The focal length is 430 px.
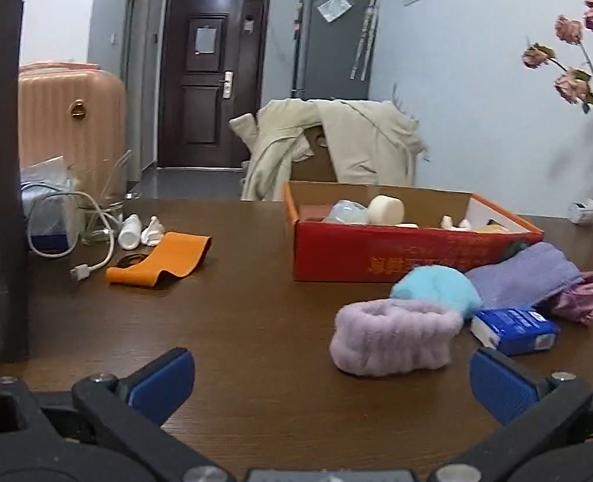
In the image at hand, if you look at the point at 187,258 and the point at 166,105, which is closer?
the point at 187,258

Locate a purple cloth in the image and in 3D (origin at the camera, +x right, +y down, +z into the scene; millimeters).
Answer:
[527,273], at (255, 36, 430)

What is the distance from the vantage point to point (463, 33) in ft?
5.437

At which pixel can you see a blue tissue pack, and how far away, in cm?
(516, 331), 35.5 cm

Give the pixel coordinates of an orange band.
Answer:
(162, 258)

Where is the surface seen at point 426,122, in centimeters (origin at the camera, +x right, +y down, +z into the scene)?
(65.9, -61.2, 210.1)

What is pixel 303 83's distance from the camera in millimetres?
3113

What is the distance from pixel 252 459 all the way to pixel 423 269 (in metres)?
0.289

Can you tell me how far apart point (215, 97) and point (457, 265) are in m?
4.588

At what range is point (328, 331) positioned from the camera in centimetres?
39.8

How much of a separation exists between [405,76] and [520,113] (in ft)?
4.031

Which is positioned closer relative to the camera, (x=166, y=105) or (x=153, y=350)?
(x=153, y=350)

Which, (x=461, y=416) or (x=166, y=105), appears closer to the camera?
(x=461, y=416)

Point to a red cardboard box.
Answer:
(394, 258)

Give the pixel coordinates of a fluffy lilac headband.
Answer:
(394, 337)

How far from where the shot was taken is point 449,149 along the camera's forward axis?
184.6cm

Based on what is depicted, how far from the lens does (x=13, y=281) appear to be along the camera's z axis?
0.317m

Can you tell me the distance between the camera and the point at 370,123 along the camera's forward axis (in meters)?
1.317

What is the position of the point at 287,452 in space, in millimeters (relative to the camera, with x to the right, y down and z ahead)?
(-8, 134, 253)

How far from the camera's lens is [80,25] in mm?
2304

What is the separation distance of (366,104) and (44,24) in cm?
233.9

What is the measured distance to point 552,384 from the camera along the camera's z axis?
8.5 centimetres

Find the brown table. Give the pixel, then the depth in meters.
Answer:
(243, 322), 0.402 meters
